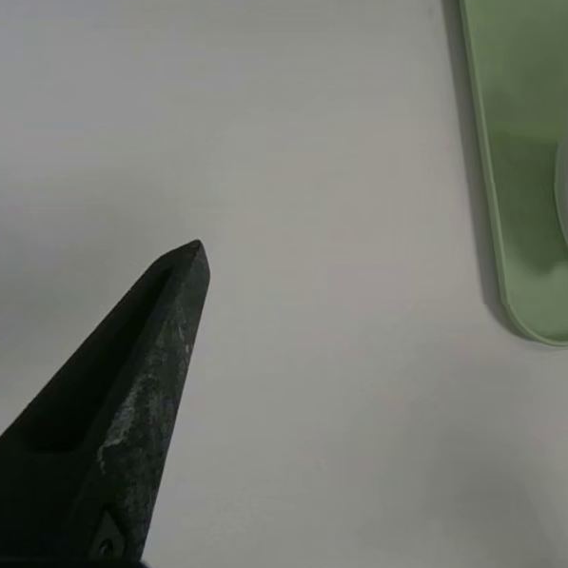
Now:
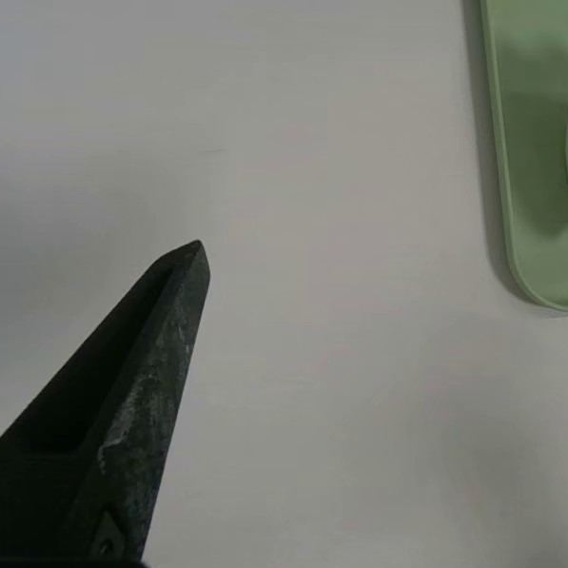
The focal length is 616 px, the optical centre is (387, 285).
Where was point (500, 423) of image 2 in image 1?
[499, 457]
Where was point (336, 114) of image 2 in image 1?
[331, 163]
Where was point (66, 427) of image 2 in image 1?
on the gripper
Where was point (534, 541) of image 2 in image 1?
out of view
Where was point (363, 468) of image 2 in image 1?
[365, 505]
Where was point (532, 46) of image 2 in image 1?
[518, 91]
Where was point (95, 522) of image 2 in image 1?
on the gripper
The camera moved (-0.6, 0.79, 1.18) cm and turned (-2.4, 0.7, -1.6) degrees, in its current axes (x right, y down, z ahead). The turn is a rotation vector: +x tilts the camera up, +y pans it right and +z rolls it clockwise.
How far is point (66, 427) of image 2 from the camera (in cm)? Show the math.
In image 1: it moves with the camera, so can't triangulate
Depth by eye ≈ 7.9 cm
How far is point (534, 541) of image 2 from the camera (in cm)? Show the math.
In image 1: out of view, so can't triangulate
Depth by eye ≈ 32.5 cm
